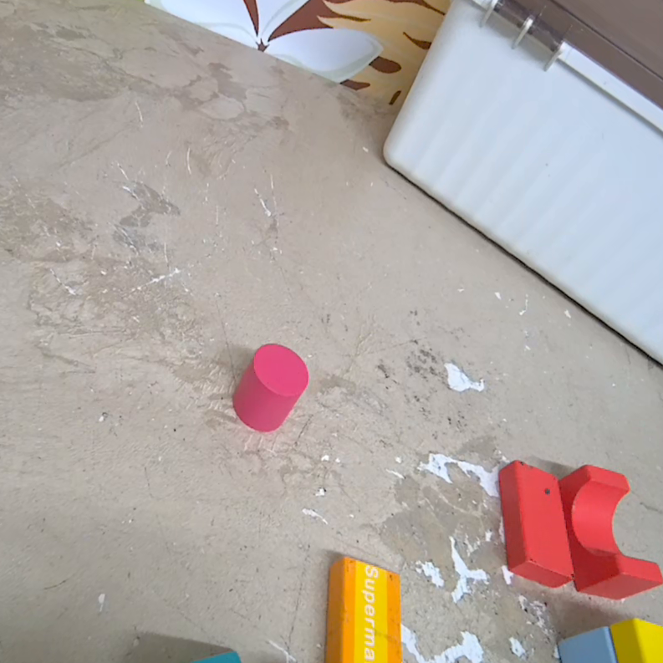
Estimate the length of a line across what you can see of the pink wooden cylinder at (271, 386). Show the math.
Physical size ≈ 4.1 cm
Edges: (251, 427), (291, 350)
Size in the image = √((291 − 251)² + (427 − 350)²) = 87 px
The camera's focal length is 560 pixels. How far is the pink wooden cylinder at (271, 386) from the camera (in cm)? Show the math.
Depth = focal length × physical size ÷ size in the image = 560 × 4.1 ÷ 87 = 26.4 cm
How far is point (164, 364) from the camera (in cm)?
28.7
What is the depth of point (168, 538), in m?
0.239
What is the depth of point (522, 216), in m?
0.444
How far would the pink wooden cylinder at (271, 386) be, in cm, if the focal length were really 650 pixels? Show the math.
Depth = focal length × physical size ÷ size in the image = 650 × 4.1 ÷ 87 = 30.6 cm
